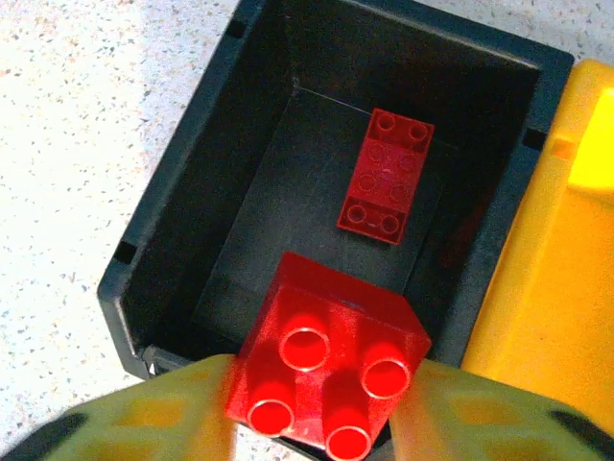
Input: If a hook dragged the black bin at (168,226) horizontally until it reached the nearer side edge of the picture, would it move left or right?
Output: left
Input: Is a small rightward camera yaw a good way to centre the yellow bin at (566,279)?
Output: yes
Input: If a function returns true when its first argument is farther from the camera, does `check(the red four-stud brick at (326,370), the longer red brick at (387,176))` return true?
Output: no
